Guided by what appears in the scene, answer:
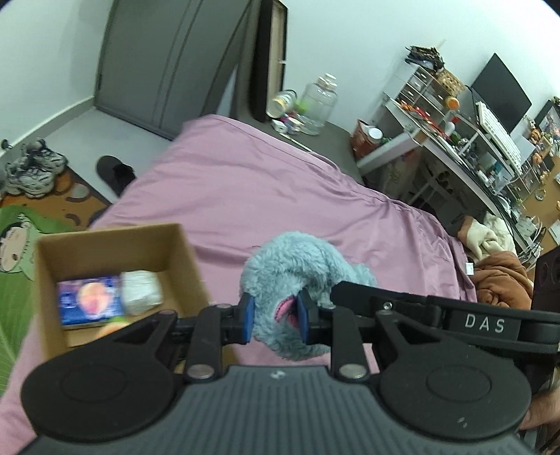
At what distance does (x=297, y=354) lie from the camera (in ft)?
0.436

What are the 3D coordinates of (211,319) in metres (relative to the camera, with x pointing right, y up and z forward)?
(-0.024, -0.031, 0.090)

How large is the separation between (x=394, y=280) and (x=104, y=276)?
0.494 meters

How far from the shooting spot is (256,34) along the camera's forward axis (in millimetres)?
575

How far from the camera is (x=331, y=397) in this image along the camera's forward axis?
2.00 inches

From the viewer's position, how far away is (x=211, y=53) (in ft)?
3.017

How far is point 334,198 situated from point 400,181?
586 mm

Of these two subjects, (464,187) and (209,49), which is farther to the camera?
(464,187)

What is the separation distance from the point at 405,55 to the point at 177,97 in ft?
3.451

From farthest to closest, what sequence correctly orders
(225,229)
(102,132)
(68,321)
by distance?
(102,132), (225,229), (68,321)

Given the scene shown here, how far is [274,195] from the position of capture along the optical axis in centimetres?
48.7

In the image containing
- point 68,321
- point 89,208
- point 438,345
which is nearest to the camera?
point 438,345

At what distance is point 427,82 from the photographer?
2.384 feet

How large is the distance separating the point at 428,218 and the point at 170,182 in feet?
2.414

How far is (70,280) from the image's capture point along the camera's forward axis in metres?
0.211

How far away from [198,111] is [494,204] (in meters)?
1.318

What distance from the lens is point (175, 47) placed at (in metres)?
0.905

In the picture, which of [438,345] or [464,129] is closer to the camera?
[438,345]

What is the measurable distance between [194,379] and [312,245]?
0.108 meters

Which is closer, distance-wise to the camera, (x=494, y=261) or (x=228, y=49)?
(x=494, y=261)

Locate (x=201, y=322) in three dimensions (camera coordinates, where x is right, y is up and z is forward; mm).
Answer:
(-27, -32, 88)

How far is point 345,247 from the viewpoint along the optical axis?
487mm

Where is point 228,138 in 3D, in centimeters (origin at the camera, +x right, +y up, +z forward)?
(-10.7, 20.7, 53.8)
